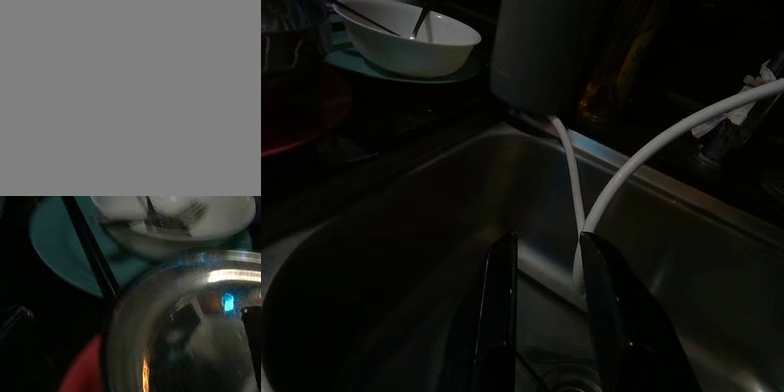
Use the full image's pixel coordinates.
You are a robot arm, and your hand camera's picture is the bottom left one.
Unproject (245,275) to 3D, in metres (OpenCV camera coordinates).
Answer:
(0.065, -0.011, 0.202)

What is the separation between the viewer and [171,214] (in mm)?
375

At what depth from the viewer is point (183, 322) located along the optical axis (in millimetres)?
183

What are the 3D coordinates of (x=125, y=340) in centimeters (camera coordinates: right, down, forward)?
(-0.3, 2.2, 17.2)

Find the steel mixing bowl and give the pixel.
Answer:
[238, 367]

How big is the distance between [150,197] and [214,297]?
213 millimetres

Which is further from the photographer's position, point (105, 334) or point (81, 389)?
point (81, 389)

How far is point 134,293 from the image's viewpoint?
0.19 meters

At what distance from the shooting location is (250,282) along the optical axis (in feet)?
0.66

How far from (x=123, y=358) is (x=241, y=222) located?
21.9 cm

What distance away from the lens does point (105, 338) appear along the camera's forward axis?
0.554 feet

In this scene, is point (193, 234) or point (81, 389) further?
point (193, 234)

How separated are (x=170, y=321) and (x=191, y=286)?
0.03 metres

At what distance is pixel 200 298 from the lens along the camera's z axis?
0.19m

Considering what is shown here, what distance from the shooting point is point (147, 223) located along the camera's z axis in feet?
1.13

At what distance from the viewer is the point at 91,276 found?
30.0 centimetres

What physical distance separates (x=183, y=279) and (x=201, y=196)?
21.1 centimetres

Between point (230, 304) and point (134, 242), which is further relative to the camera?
point (134, 242)
